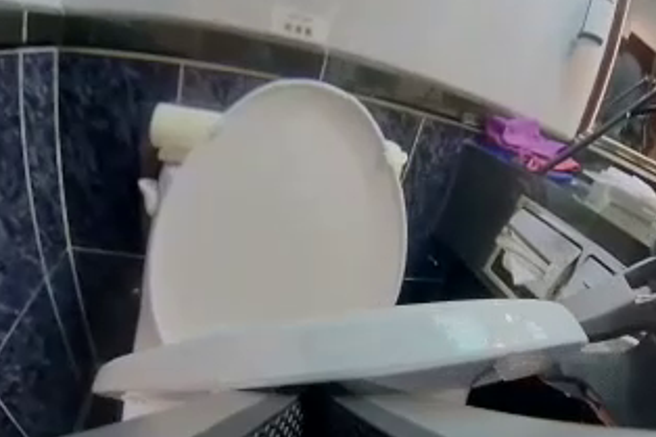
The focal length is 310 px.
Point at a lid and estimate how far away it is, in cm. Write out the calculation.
Pixel: (283, 220)
Edges: (156, 222), (397, 183)
Apparent span = √((397 − 156)² + (222 − 183)²) = 244 px
Real span ≈ 31.5 cm
Depth = focal length × real span ÷ apparent span = 310 × 31.5 ÷ 244 = 40.0 cm
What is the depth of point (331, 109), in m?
0.381
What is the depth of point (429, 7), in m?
0.497
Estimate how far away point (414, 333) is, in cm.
8.2
